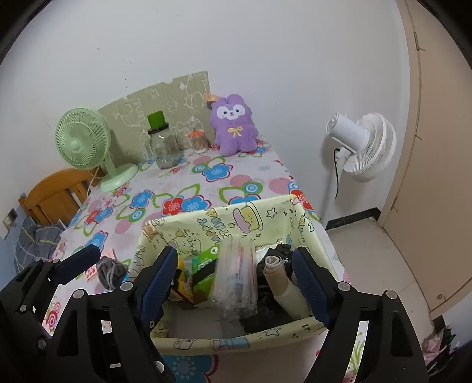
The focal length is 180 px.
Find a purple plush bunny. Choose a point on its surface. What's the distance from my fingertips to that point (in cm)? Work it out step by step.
Where the fingertips would meet: pixel (236, 252), depth: about 12.9 cm
Purple plush bunny: pixel (230, 117), depth: about 51.7 cm
Forward = object depth - fingertip depth = 51.7 - 12.9 = 38.8 cm
Right of the fingertips: about -1.4 cm
Down from the fingertips: about -29.6 cm
Straight-line distance = sqrt(forward^2 + right^2 + down^2) = sqrt(38.8^2 + (-1.4)^2 + (-29.6)^2) = 48.8 cm
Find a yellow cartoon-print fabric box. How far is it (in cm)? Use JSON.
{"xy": [280, 220], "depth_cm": 22.8}
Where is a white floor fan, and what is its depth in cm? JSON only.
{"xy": [368, 141], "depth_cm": 49.0}
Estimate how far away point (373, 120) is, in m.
0.47
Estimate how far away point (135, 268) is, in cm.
16.3
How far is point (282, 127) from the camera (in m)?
0.66
